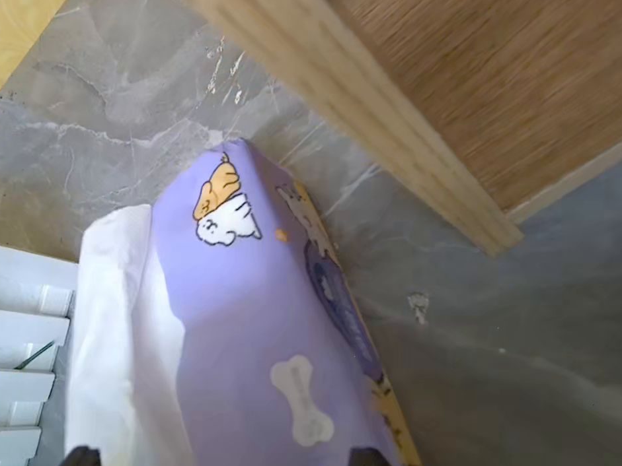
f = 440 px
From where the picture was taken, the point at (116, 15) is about 36.1cm away.
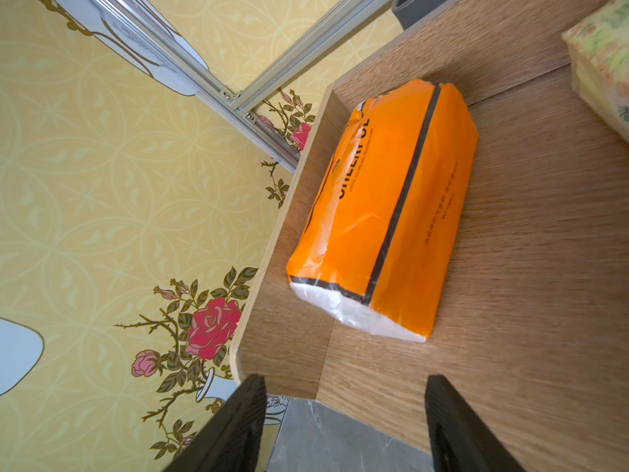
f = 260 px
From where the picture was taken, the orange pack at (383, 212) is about 14.2cm away.
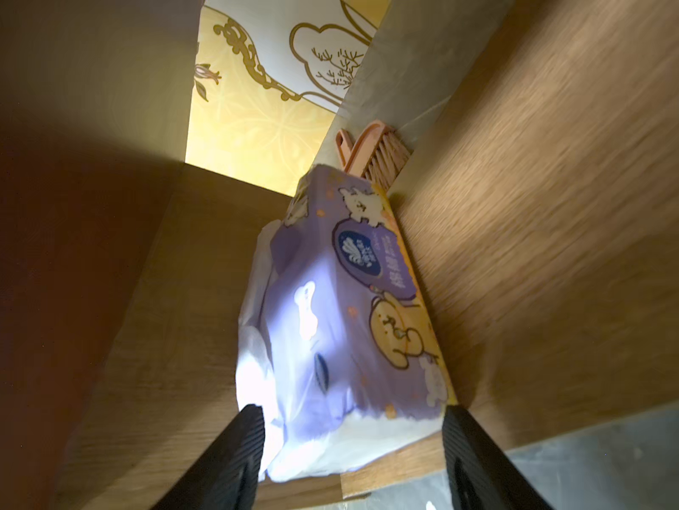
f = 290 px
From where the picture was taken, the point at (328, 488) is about 17.5cm away.
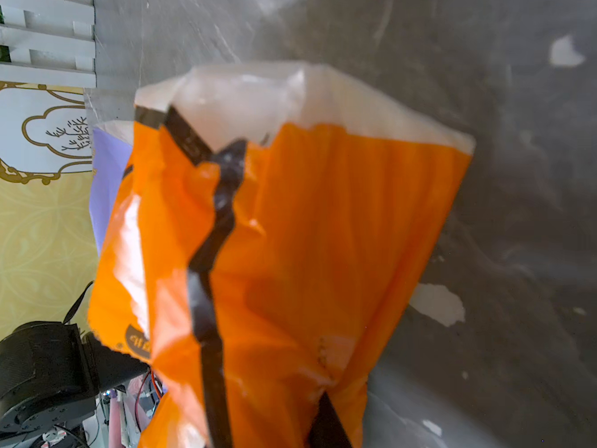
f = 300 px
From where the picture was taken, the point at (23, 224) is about 47.3cm away.
